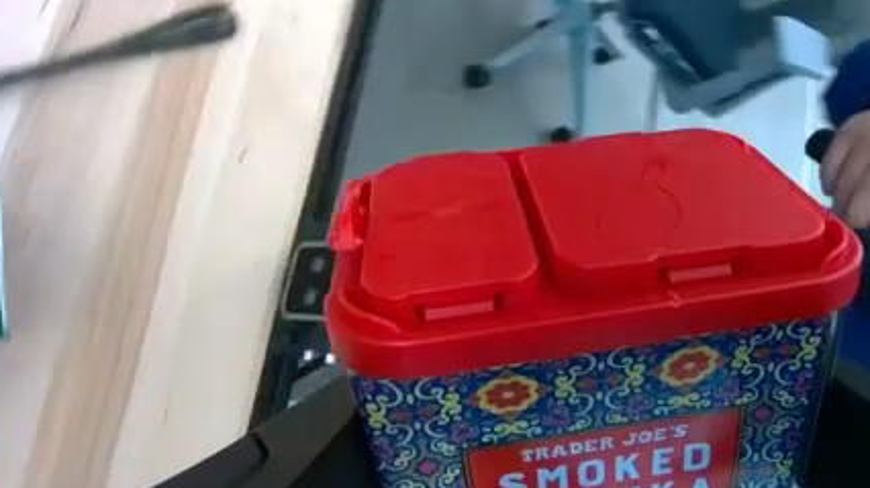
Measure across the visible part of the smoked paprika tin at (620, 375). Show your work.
Actual size ≈ 5.7 cm
Edge pixels: (352, 375), (826, 375)
Apparent size = 826 - 352 = 474 px
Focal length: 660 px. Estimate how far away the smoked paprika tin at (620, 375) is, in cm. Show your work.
Distance from the camera = focal length * actual size / apparent size = 660 * 5.7 / 474 = 7.9 cm
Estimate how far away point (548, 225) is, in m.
0.077
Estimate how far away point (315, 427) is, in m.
0.076
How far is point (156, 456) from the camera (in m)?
0.322
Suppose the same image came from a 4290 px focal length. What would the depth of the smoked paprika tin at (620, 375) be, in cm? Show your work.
Distance from the camera = focal length * actual size / apparent size = 4290 * 5.7 / 474 = 51.6 cm
